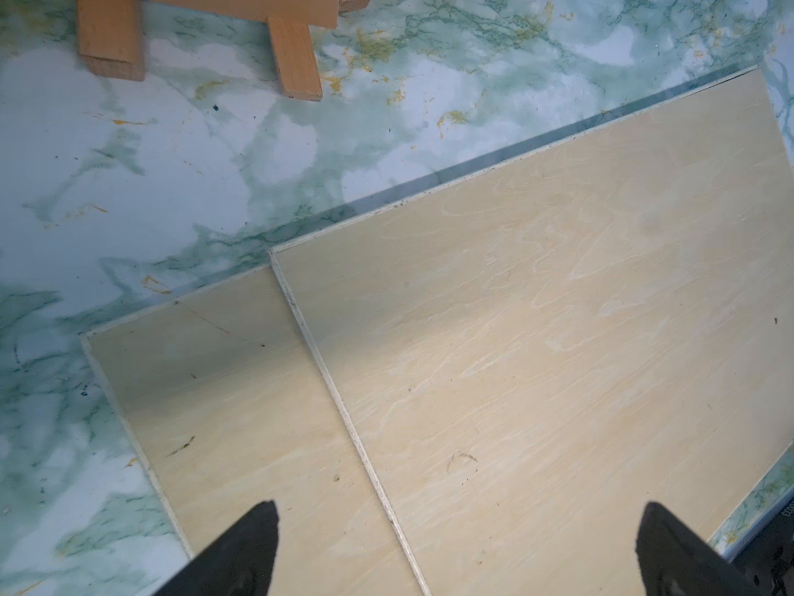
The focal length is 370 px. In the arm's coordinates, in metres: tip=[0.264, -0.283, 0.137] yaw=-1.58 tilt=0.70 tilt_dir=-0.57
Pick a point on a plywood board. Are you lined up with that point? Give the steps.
Plywood board: at (578, 338)
Spot straight below the gripper: (363, 435)
Error right in the picture ≈ 0.145 m
Error up in the picture ≈ 0.050 m
Picture right, in the arm's axes = (cos(yaw), sin(yaw)) = (cos(-1.58), sin(-1.58)) = (-0.009, -1.000)
Picture up, in the arm's axes = (-sin(yaw), cos(yaw)) = (1.000, -0.009)
Move = error right × picture right + error up × picture up = 0.145 × (-0.009, -1.000) + 0.050 × (1.000, -0.009) = (0.049, -0.145) m
New position = tip + move = (0.264, -0.283) + (0.049, -0.145) = (0.313, -0.428) m
Distance to move = √(0.049² + (-0.145)²) = 0.153 m
Lined up (within 0.02 m)? 0.153 ≥ 0.02, so no
